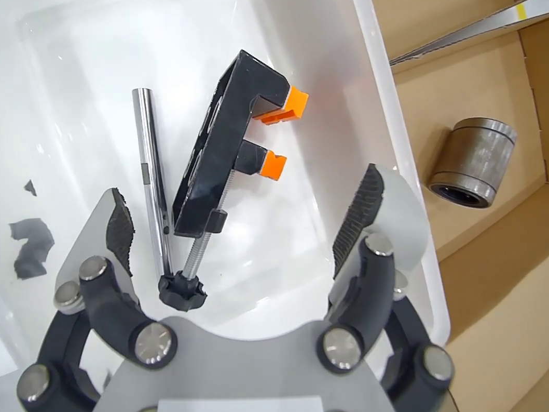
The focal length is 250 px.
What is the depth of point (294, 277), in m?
0.219
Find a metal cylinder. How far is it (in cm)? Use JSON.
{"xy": [468, 172], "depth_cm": 20.7}
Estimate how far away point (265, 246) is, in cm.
21.1
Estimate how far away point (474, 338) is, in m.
0.189
